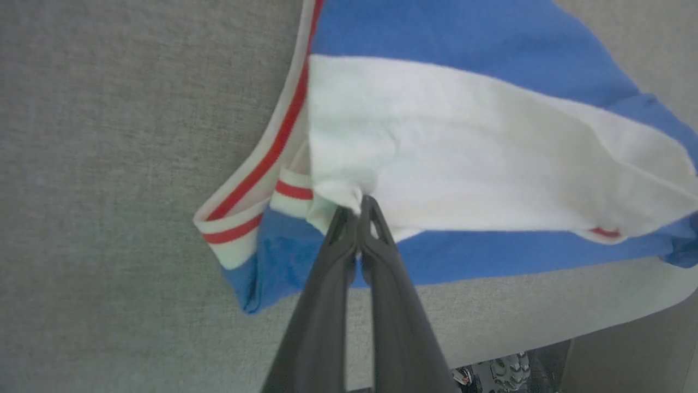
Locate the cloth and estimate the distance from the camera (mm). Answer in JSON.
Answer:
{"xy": [509, 253], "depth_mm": 174}

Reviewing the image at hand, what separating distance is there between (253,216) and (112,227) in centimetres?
5.2

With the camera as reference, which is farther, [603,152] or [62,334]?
[603,152]

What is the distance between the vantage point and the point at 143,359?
117 millimetres

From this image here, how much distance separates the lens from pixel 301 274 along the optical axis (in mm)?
126

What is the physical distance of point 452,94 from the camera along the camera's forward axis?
0.129 metres

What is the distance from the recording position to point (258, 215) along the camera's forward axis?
0.112 meters

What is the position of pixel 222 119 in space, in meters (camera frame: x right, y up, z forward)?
(-0.049, 0.026, 0.102)

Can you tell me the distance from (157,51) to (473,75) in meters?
0.137

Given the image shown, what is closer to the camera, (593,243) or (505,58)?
(505,58)

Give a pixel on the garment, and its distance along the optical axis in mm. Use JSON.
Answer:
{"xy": [463, 152], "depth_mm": 138}

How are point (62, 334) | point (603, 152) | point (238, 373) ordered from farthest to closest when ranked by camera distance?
1. point (603, 152)
2. point (238, 373)
3. point (62, 334)

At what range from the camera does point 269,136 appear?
0.109m

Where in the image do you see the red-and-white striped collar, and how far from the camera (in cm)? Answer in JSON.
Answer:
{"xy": [262, 164], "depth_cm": 11.0}

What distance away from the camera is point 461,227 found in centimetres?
14.3

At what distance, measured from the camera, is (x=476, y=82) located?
5.21 inches

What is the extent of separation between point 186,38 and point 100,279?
10.0 cm

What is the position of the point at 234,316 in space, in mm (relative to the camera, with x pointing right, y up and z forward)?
(-55, -63, 126)

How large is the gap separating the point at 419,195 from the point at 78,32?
148 millimetres

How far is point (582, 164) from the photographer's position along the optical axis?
161mm
